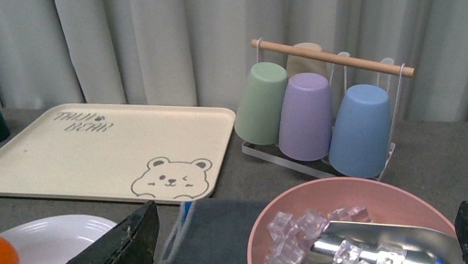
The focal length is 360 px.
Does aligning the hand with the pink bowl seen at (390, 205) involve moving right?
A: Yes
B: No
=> A
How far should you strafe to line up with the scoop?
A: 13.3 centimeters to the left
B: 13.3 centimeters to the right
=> B
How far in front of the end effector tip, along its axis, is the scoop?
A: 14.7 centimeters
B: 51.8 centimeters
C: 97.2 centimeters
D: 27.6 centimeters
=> A
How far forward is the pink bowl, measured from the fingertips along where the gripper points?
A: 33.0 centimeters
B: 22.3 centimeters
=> B
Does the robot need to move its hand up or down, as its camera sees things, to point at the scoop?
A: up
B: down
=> B
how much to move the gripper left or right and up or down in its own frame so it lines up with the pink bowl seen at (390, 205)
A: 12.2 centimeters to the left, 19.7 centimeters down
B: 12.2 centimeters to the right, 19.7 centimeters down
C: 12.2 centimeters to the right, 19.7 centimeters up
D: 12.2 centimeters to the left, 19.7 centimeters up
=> B
